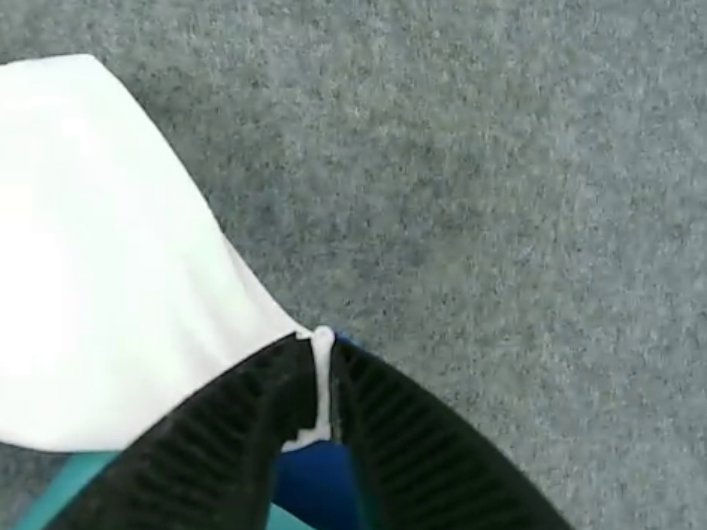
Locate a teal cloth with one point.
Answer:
[56, 493]

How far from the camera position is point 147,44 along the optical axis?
0.216 metres

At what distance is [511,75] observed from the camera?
0.943ft

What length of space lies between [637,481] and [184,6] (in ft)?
0.931

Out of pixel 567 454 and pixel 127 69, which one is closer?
pixel 127 69

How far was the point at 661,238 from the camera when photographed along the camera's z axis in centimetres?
33.0

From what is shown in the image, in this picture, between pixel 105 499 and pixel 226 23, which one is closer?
pixel 105 499

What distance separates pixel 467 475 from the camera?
9.4cm

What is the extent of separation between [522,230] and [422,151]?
5.9 centimetres

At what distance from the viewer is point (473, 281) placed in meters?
0.277

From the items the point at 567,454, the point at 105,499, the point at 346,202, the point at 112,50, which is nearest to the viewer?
the point at 105,499

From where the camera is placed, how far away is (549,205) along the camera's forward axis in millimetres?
297

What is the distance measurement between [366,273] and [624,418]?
6.03 inches

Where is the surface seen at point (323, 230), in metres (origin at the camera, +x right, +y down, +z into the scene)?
(-0.011, -0.012, 0.245)

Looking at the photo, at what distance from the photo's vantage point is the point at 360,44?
252 millimetres

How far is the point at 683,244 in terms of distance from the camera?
0.337m

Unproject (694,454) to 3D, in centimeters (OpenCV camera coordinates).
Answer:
(16.9, 9.4, 33.9)

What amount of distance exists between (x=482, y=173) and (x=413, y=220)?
0.040 meters
